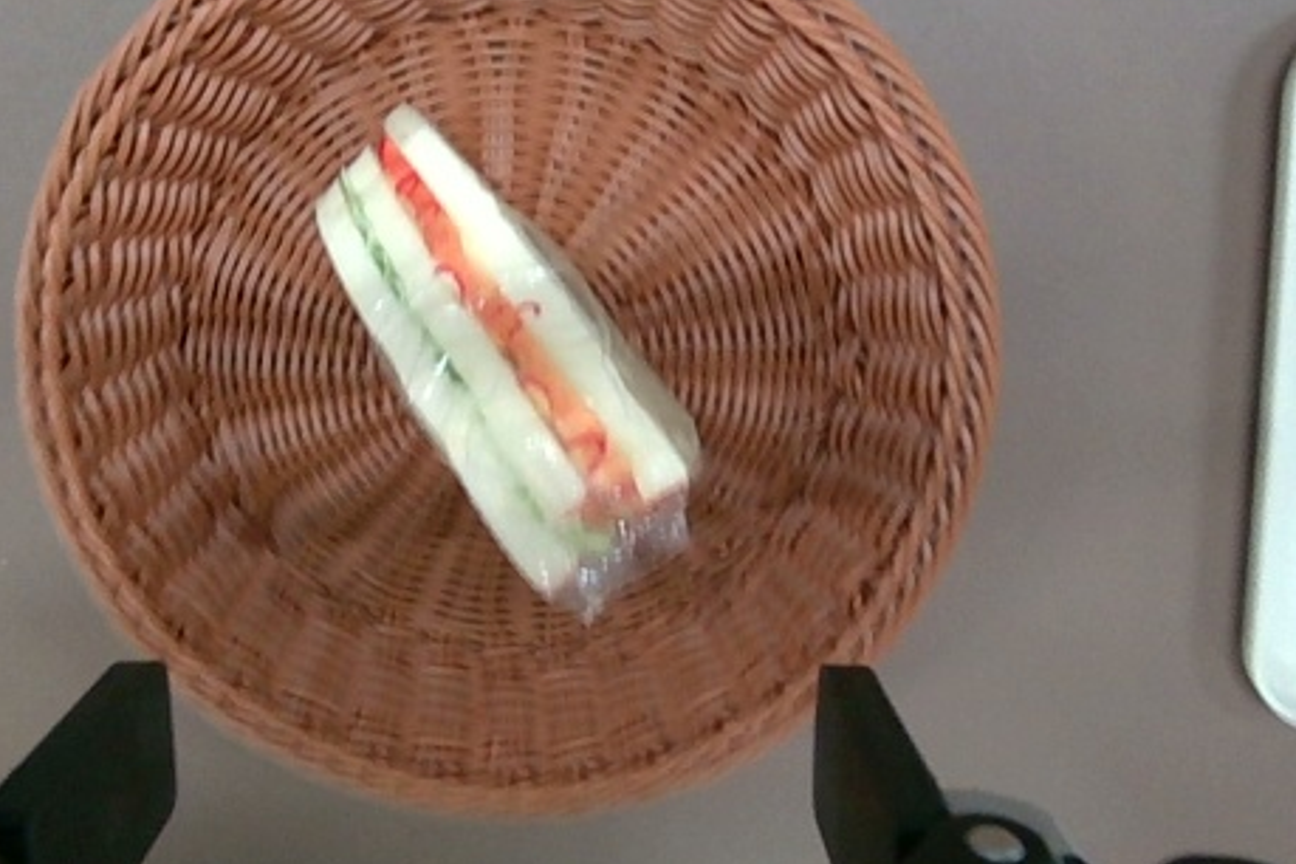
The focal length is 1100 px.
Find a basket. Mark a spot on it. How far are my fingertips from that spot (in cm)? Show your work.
Where the fingertips would meet: pixel (502, 682), depth: about 16.3 cm
Basket: pixel (653, 77), depth: about 34.7 cm
Forward = object depth - fingertip depth = 34.7 - 16.3 = 18.4 cm
Right of the fingertips: about 3.4 cm
Down from the fingertips: about -13.3 cm
Straight-line distance = sqrt(forward^2 + right^2 + down^2) = sqrt(18.4^2 + 3.4^2 + (-13.3)^2) = 23.0 cm
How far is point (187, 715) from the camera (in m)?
0.41
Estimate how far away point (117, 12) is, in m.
0.35
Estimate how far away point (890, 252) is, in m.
0.34
